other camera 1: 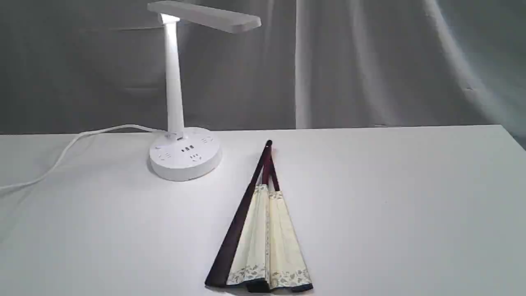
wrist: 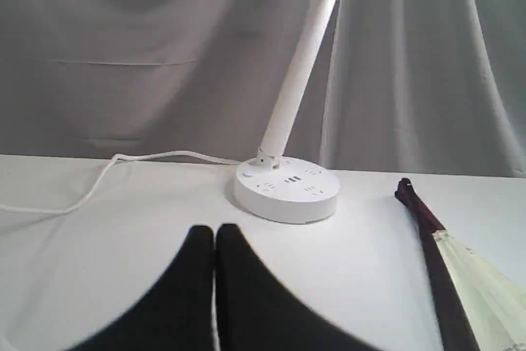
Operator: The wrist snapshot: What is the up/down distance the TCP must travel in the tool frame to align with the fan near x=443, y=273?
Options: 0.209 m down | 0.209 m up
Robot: 0.209 m down
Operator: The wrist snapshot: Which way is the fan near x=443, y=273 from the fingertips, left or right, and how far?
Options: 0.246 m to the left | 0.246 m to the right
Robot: 0.246 m to the right
